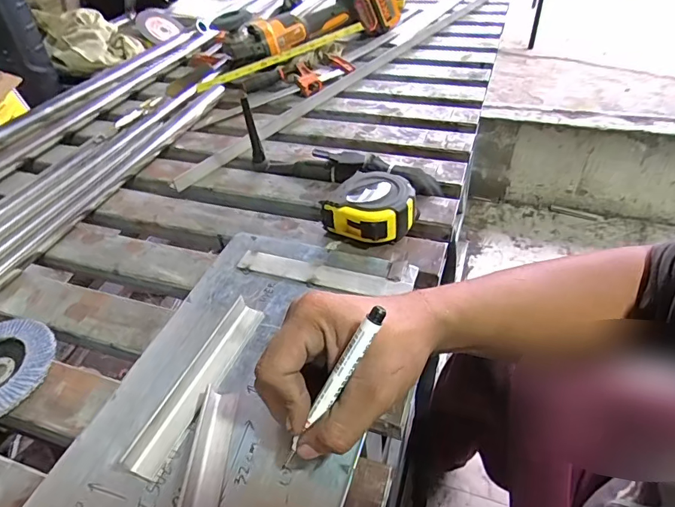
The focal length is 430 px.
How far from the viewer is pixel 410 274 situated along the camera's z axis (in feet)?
1.338

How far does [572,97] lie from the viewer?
64.85 inches

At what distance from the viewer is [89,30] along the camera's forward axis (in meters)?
0.811

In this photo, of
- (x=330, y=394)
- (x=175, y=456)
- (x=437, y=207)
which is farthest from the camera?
(x=437, y=207)

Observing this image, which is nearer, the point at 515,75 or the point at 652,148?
the point at 652,148

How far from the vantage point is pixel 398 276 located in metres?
0.405

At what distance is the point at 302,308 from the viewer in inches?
10.91

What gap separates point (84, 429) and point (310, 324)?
20.0 cm

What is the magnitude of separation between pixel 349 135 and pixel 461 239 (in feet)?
3.712

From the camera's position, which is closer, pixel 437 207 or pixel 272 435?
pixel 272 435

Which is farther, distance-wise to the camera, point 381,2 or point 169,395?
point 381,2

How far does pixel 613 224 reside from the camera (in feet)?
4.995

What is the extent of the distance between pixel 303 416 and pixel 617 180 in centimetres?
158.1

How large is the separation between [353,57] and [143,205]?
18.56 inches

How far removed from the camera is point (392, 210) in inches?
16.51

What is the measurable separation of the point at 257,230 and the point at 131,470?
0.261 meters

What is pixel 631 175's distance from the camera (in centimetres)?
141.9

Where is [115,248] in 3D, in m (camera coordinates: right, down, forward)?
(-0.242, -0.006, 0.480)

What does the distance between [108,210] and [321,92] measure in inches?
15.33

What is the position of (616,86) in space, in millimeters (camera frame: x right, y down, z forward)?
(1123, -672, 1692)

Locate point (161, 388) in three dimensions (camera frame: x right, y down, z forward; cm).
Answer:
(-14.0, 10.8, 34.9)

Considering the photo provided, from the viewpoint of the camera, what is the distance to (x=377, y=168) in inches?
19.95

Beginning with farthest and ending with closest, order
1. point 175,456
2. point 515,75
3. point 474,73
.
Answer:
point 515,75 > point 474,73 > point 175,456
